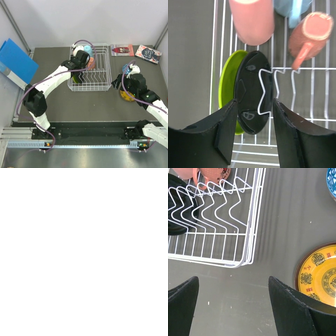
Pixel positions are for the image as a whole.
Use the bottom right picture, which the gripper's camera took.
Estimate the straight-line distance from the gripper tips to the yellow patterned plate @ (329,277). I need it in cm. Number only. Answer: 20.9
